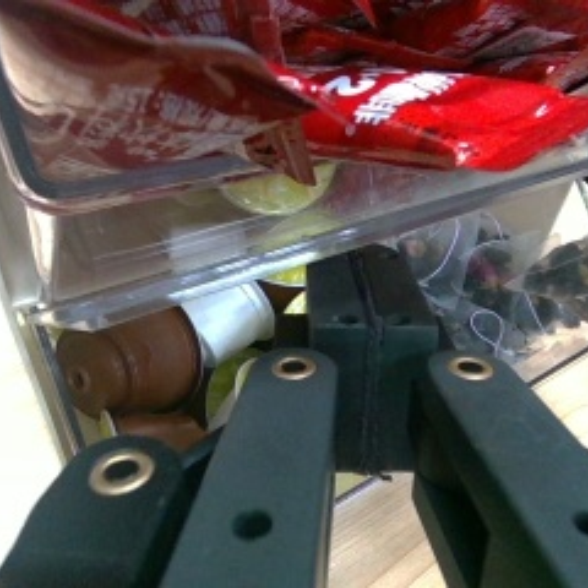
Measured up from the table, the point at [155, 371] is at 8 cm.
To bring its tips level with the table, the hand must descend 17 cm.
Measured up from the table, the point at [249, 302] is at 9 cm.
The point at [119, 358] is 9 cm above the table.
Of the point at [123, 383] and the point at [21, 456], the point at [21, 456] is lower.
